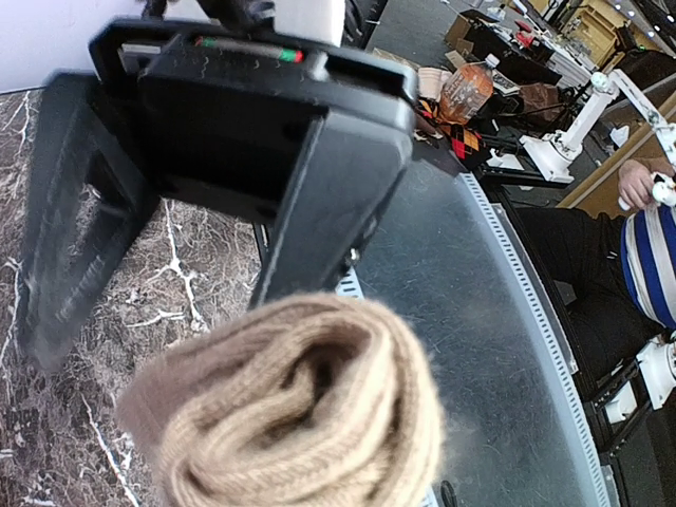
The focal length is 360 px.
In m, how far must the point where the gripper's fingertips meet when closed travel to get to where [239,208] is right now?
0.086

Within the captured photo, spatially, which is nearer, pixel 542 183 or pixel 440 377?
pixel 440 377

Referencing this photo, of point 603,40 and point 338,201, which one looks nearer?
point 338,201

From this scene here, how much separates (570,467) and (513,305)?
316 mm

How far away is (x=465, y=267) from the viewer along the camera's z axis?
1.926ft

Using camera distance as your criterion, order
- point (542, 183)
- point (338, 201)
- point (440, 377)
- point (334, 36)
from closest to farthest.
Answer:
point (338, 201) < point (334, 36) < point (440, 377) < point (542, 183)

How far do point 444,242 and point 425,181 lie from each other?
0.457 ft

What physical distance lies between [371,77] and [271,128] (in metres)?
0.030

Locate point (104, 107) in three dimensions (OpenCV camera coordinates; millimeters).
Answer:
(-66, -43, 86)

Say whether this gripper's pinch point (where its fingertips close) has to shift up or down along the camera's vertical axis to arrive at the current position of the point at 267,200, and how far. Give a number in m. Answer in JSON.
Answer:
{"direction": "up", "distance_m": 0.072}

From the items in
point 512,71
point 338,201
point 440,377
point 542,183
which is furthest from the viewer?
point 512,71

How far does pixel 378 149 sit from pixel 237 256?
413 mm

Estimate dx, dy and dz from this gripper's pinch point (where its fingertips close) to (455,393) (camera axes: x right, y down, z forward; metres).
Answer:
(0.173, 0.139, 0.366)

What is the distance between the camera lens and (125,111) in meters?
0.095

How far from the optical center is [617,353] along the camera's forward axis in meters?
0.667

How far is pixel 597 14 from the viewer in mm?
3529

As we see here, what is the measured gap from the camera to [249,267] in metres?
0.461

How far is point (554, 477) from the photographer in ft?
1.415

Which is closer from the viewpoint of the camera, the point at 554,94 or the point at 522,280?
the point at 522,280

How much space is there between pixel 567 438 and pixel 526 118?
3060 mm

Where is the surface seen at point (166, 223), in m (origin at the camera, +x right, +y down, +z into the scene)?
(-0.218, -0.042, 0.452)

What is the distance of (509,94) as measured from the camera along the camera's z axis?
2520mm

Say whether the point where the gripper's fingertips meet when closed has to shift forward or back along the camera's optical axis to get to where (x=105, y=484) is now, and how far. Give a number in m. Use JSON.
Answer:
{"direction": "forward", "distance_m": 0.180}

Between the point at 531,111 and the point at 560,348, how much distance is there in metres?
2.961

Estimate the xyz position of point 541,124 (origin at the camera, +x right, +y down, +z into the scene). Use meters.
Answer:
(1.983, -1.222, 2.844)

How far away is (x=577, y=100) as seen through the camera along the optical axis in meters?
2.910

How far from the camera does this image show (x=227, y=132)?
0.092m
